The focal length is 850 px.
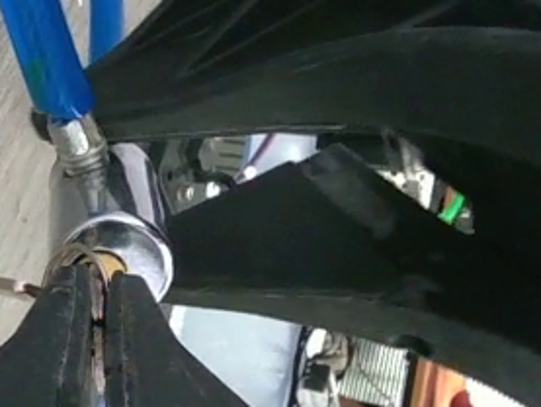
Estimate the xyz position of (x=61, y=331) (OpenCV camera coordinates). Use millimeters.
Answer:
(-27, 16, 105)

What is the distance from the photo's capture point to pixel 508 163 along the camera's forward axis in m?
0.181

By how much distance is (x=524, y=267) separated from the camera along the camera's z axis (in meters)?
0.195

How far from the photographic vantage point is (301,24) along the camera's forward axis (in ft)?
0.593

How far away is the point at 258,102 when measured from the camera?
0.555 ft

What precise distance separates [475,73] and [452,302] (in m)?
0.063

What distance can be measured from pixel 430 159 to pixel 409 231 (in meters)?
0.018

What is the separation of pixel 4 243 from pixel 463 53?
8.46 inches

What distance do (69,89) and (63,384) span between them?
3.57 inches

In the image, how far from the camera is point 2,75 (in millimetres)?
295

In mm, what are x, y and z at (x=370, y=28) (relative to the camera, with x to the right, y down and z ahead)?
(19, -35, 177)

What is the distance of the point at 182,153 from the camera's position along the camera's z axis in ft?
1.307

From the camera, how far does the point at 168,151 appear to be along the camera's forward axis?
0.389 meters

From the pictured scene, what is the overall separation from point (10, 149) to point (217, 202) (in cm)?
11.4

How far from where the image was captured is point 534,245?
18.8 cm

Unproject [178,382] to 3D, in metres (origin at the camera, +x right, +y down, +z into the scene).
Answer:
(-0.010, 0.019, 0.091)

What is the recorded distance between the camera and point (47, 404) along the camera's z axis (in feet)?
0.267
